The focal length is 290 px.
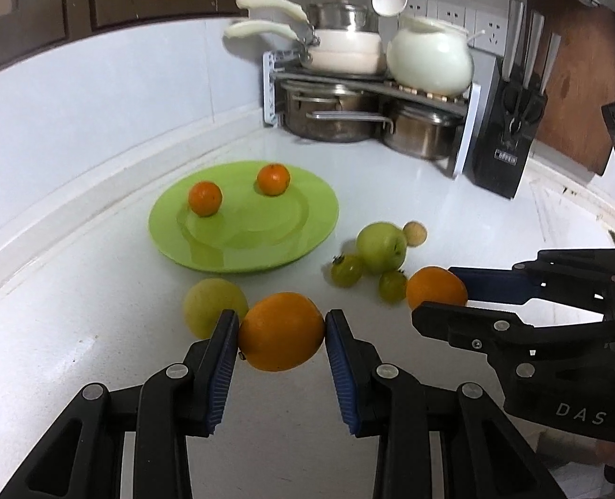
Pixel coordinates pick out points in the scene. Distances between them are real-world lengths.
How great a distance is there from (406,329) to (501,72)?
0.400 meters

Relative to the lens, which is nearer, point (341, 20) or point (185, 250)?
point (185, 250)

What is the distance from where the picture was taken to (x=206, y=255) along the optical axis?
26.7cm

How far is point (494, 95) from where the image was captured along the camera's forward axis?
1.121 feet

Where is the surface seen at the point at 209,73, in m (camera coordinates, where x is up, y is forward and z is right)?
(0.307, 0.417, -0.164)

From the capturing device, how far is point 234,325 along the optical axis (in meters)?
0.110

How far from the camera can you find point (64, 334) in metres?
0.193

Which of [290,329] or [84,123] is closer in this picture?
[290,329]

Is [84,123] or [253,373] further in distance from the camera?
[84,123]

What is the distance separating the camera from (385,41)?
510 millimetres

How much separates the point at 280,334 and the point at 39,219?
1.212 feet

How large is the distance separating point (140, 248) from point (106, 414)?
0.275 meters

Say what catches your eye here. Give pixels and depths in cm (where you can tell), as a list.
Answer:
- white jug (431, 55): 34.1 cm
- green plate (257, 225): 31.9 cm
- large orange (280, 338): 10.8 cm
- green apple (209, 303): 19.1 cm
- black knife block (507, 136): 36.7 cm
- wooden board (578, 74)

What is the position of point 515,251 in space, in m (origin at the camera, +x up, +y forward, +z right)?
(-0.004, 0.315, 0.277)

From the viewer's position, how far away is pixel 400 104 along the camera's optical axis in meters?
0.463

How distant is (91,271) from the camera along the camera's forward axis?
25.6cm

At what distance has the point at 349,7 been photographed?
0.382 meters

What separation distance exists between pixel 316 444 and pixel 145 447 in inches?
5.84
